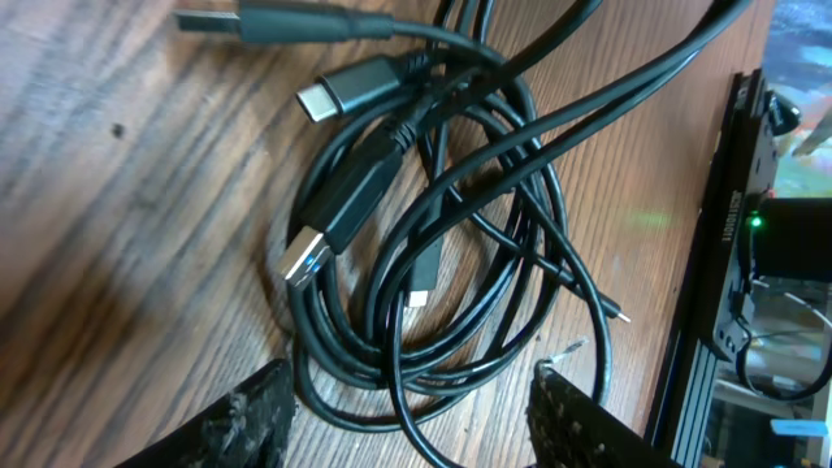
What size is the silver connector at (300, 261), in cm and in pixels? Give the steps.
Actual size ≈ 1.5 cm
Opposite edges: (285, 280), (323, 235)
Apparent size = √((323 - 285)² + (280 - 235)²) = 59 px
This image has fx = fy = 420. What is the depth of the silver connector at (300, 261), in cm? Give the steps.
Depth = focal length × actual size / apparent size = 420 × 1.5 / 59 = 10.7 cm
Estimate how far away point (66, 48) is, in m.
0.10
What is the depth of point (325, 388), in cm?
14.2
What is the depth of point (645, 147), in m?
0.28
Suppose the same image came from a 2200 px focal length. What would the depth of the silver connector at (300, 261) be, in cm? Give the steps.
Depth = focal length × actual size / apparent size = 2200 × 1.5 / 59 = 55.9 cm
